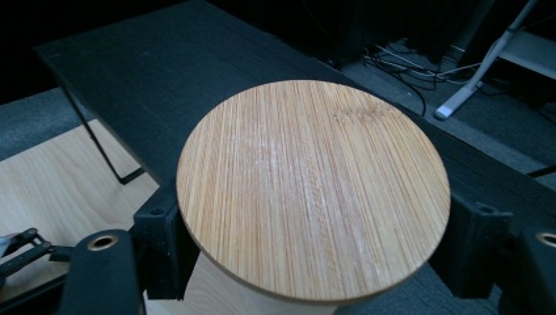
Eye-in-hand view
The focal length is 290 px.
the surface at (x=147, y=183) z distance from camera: 19.3 inches
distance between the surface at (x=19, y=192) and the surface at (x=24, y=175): 1.3 inches
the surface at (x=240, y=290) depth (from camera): 15.6 inches
